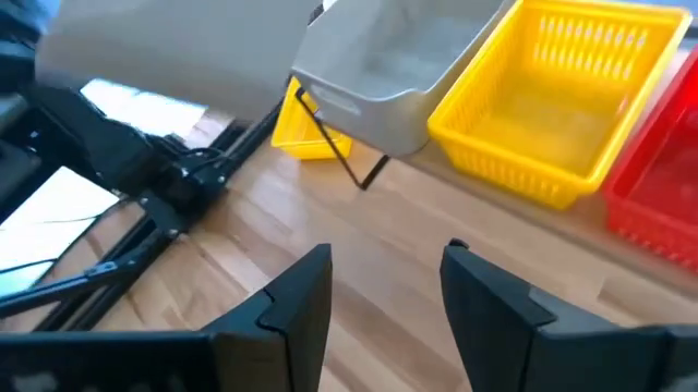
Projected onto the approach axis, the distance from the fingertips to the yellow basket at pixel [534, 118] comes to 21.3 centimetres.
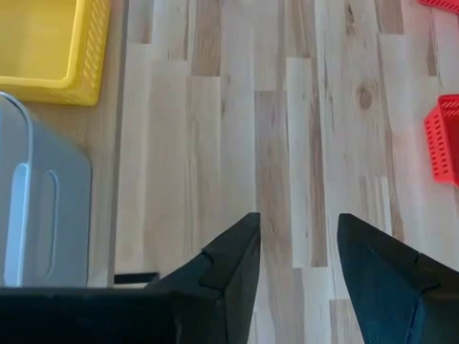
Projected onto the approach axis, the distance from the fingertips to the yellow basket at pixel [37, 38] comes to 18.5 centimetres.
